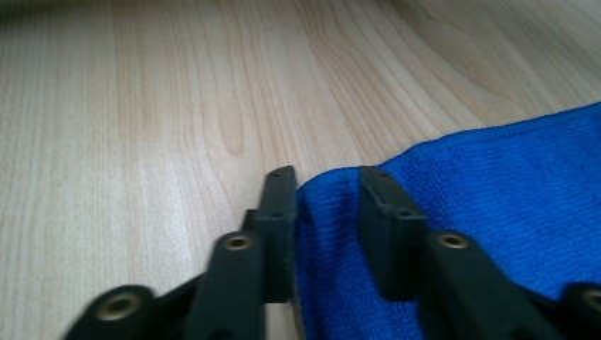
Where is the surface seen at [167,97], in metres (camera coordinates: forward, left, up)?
(0.134, 0.057, 0.032)

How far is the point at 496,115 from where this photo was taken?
0.142m

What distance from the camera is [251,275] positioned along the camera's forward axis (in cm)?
5.6

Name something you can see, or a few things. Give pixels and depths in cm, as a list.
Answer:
- blue cloth [498, 213]: 9.9 cm

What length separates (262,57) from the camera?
148 mm

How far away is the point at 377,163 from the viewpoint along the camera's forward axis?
121 millimetres

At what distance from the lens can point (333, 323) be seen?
0.082 meters

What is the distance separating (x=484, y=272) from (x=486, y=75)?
13.1 cm

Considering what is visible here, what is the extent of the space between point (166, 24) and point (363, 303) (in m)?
0.155

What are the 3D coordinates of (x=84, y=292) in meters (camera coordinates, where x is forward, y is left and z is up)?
(0.097, 0.068, -0.039)

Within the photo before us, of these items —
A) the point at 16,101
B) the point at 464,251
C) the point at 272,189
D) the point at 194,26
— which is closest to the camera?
the point at 464,251

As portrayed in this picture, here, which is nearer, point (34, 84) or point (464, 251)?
point (464, 251)

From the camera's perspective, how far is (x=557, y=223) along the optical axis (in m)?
0.100

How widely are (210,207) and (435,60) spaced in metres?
0.131

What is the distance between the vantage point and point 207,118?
0.426 feet

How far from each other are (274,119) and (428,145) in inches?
2.46

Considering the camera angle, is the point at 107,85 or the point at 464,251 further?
the point at 107,85

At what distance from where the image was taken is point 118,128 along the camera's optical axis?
125 millimetres
